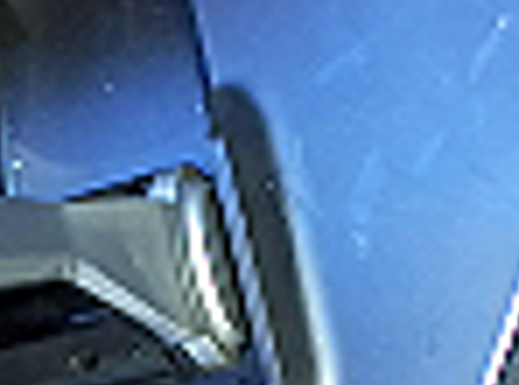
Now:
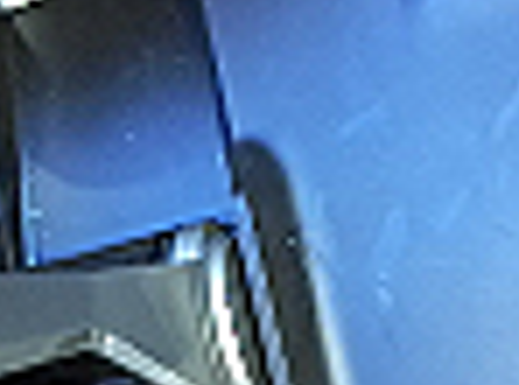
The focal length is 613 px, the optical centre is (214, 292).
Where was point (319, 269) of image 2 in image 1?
[298, 214]
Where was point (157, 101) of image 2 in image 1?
[137, 52]
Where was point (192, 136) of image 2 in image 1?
[171, 86]
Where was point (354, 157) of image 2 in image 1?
[331, 102]
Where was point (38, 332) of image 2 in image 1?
[13, 252]
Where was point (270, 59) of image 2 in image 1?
[247, 5]
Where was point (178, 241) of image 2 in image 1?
[157, 183]
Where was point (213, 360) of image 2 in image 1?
[193, 303]
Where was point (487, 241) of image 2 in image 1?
[462, 183]
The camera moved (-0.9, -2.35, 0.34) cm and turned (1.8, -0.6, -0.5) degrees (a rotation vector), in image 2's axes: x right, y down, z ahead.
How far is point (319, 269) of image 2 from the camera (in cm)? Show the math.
Match in image 1: (298, 214)
Lens distortion: small
With the camera's turn undone = (298, 214) rotated by (-1.8, 0.6, 0.5) degrees = (305, 234)
Shift in y = 234 - 269 = -35 px
Pixels from centre = 234 - 292 = -58 px
Depth = (focal length * move down - pixels from centre * move ahead) / shift = (613 * (-2.35) - (-58) * 0.34) / (-35) = (-1440.55 - (-19.72)) / (-35) = -1420.83 / (-35) = 40.6 cm
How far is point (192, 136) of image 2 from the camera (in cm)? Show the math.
Match in image 1: (171, 86)
Lens distortion: small
With the camera's turn undone = (171, 86) rotated by (-1.8, 0.6, 0.5) degrees = (180, 107)
Shift in y = 107 - 136 = -29 px
Pixels from centre = 107 - 292 = -185 px
Depth = (focal length * move down - pixels from centre * move ahead) / shift = (613 * (-2.35) - (-185) * 0.34) / (-29) = (-1440.55 - (-62.9)) / (-29) = -1377.65 / (-29) = 47.5 cm
